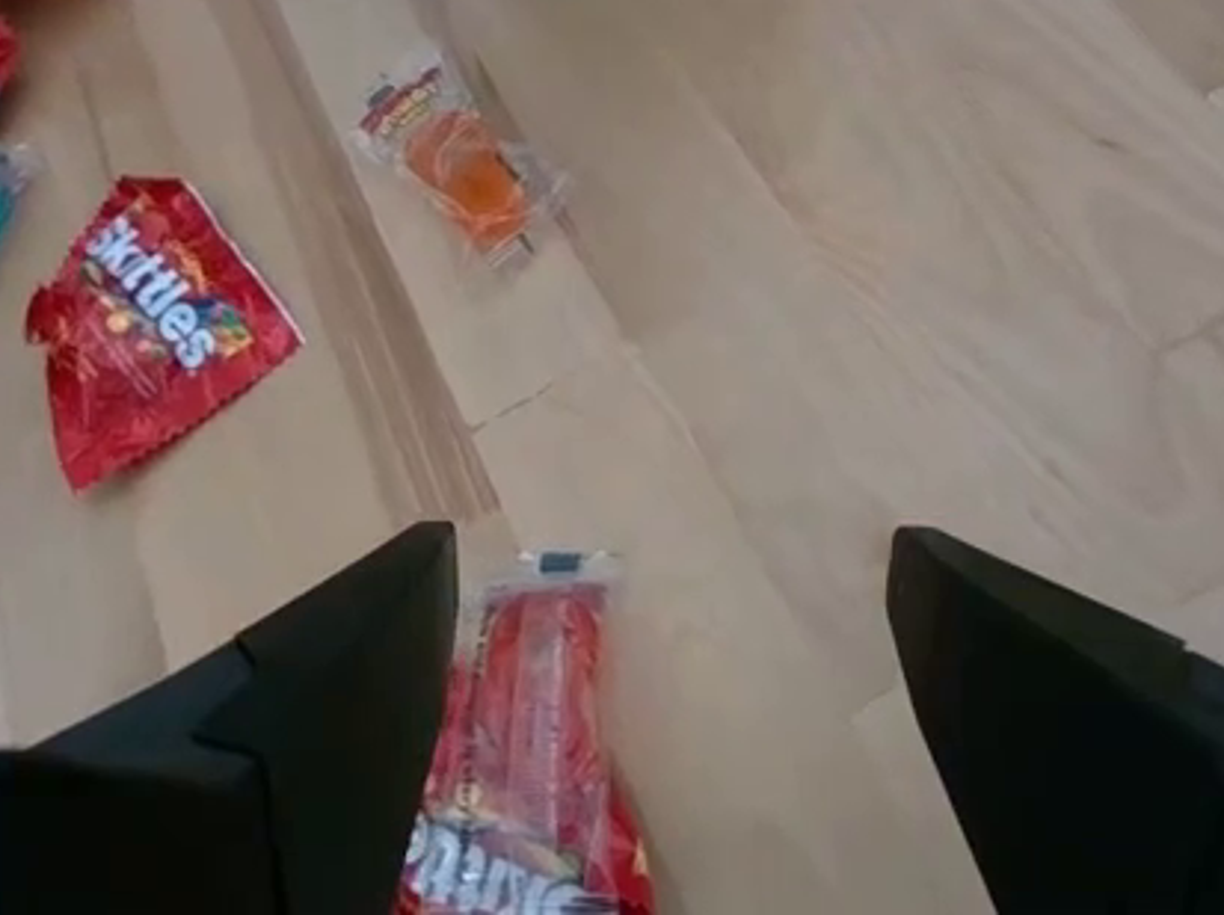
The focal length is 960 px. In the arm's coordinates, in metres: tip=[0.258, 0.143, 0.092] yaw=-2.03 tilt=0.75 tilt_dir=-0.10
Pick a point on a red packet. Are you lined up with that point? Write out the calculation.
Red packet: at (520, 741)
Spot straight below the gripper: (787, 628)
Error right in the image ≈ -0.052 m
Error up in the image ≈ -0.023 m
Image right, in the arm's axes = (cos(yaw), sin(yaw)) = (cos(-2.03), sin(-2.03)) = (-0.443, -0.896)
Image up, in the arm's axes = (-sin(yaw), cos(yaw)) = (0.896, -0.443)
Move = error right * image right + error up * image up = -0.052 * (-0.443, -0.896) + (-0.023) * (0.896, -0.443) = (0.002, 0.057) m
New position = tip + move = (0.258, 0.143) + (0.002, 0.057) = (0.260, 0.200) m
Distance to move = sqrt(0.002^2 + 0.057^2) = 0.057 m
Lined up (within 0.02 m)? 0.057 >= 0.02, so no
